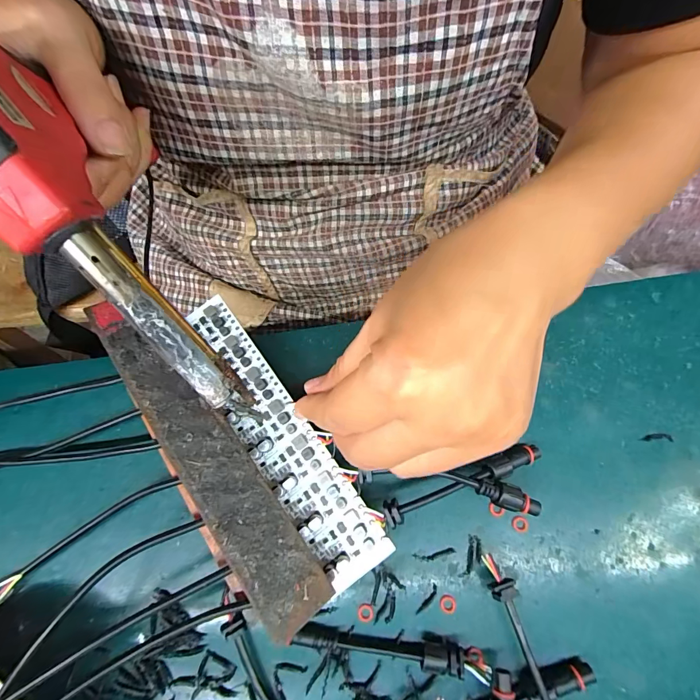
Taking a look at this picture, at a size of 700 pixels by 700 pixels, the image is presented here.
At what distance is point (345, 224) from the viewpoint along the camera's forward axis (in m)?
0.266

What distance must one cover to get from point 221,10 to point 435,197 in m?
0.168

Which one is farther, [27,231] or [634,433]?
[634,433]

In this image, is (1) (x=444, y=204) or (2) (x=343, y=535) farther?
(1) (x=444, y=204)

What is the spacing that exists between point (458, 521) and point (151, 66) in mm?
298

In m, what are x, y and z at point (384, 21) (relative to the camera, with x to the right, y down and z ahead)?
(0.015, -0.145, 0.161)

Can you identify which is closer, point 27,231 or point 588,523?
point 27,231

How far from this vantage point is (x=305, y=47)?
0.555 ft

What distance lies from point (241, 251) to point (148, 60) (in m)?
0.123

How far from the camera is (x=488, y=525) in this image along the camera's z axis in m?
0.205

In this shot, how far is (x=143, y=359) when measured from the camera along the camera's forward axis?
7.53 inches

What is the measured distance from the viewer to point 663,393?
220 mm

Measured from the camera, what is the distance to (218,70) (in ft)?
0.613

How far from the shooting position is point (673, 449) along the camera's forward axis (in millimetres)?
212

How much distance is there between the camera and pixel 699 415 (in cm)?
21.5

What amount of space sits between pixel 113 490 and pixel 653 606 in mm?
307

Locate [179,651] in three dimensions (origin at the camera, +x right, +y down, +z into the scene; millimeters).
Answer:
(-91, 160, 193)

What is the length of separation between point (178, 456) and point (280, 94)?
193mm

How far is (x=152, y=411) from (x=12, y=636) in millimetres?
153

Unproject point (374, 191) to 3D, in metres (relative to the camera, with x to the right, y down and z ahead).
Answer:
(0.017, -0.111, 0.256)

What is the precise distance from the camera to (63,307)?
18.72 inches

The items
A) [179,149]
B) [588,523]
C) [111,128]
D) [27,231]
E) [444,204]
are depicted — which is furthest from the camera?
[444,204]

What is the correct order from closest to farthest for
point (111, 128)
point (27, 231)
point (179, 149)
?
point (27, 231) < point (111, 128) < point (179, 149)
